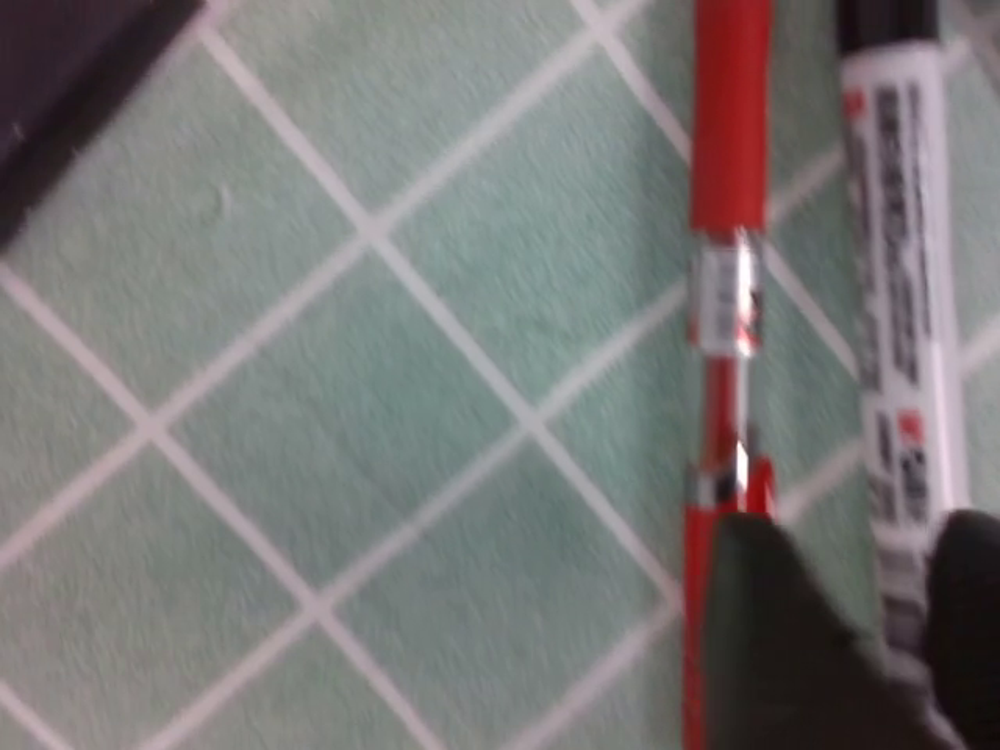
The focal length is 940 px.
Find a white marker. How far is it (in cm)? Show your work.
Position in the image: (899, 297)
Endpoints: (862, 352), (960, 346)
Apparent size = sqrt((960 - 862)**2 + (352 - 346)**2) = 98 px
Physical size ~ 1.5 cm
Depth = focal length * physical size / apparent size = 940 * 1.5 / 98 = 14.4 cm
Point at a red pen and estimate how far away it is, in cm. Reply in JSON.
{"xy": [727, 157], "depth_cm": 14.5}
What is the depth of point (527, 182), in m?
0.15
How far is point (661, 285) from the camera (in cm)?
15.4
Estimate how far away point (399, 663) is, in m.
0.16
